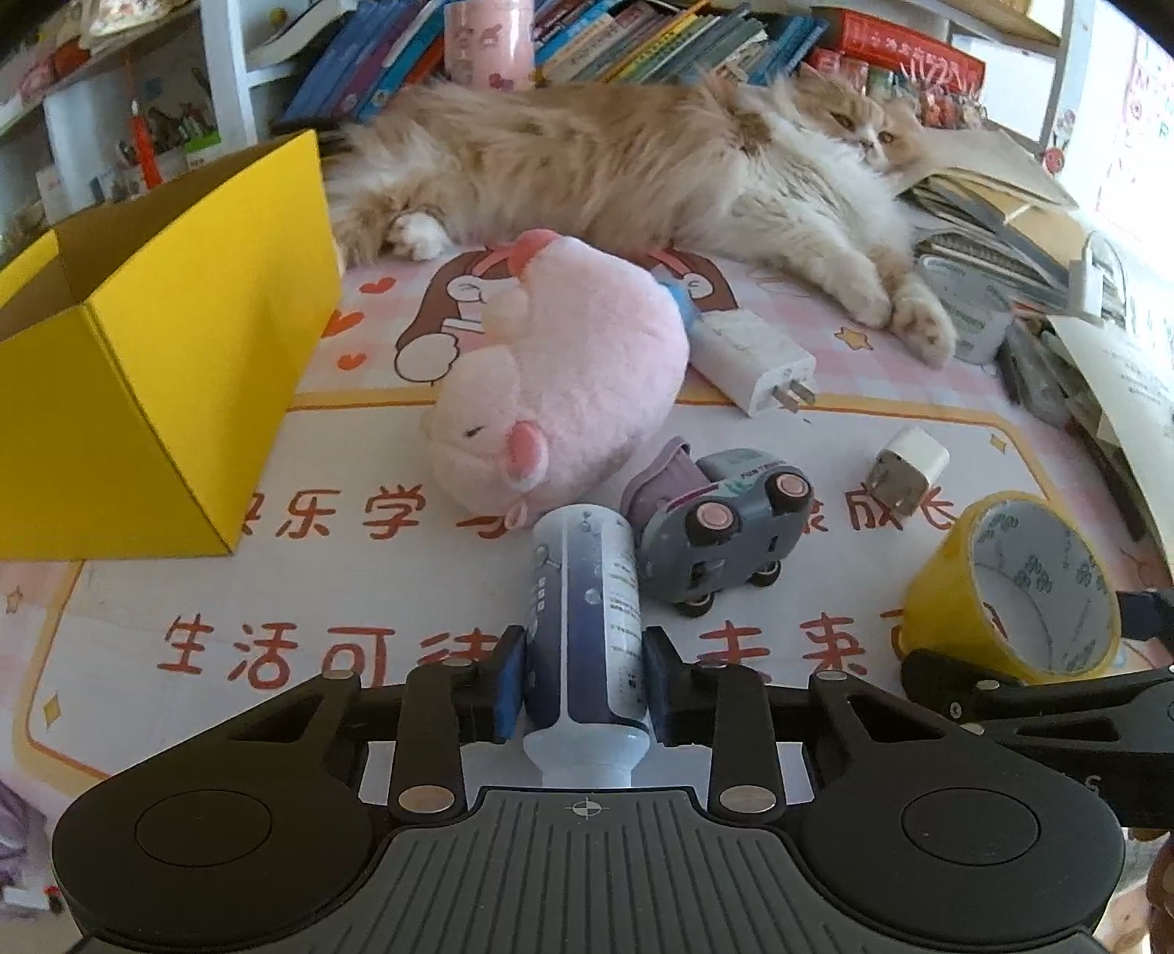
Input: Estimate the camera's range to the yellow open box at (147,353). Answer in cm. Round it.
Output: around 12 cm
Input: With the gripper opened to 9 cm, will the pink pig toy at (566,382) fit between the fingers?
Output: yes
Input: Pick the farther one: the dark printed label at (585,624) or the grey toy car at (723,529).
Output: the grey toy car
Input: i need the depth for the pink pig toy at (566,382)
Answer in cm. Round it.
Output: around 16 cm
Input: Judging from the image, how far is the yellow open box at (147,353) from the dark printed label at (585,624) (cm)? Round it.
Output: around 16 cm
